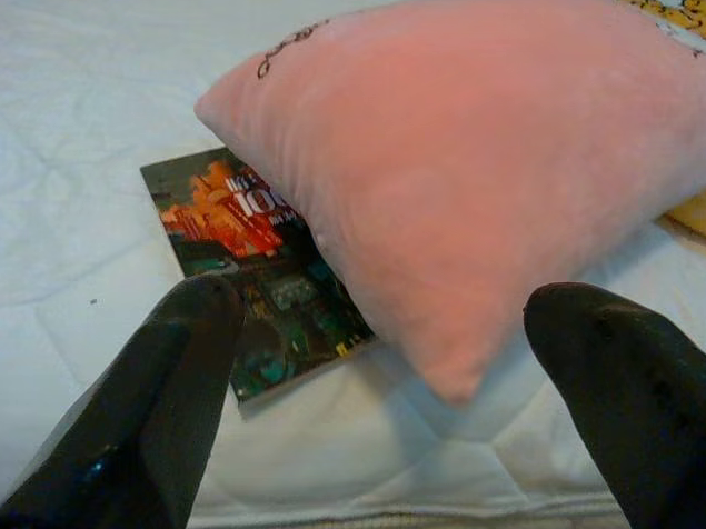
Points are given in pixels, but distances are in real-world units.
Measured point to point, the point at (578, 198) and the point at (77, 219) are 31.9 cm apart.
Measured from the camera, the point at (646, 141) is 24.9 cm away.
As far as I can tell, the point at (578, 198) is 22.5 cm from the camera.
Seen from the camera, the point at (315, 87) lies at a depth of 24.6 cm.
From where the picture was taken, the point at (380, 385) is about 27.4 cm away.
